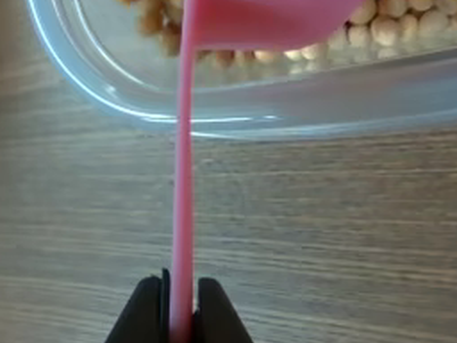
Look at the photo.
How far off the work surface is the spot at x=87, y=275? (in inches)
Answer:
0.0
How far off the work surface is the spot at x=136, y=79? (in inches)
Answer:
2.7
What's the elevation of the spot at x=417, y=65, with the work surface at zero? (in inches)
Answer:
2.5
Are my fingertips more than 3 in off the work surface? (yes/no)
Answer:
yes
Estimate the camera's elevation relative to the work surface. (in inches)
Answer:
7.1
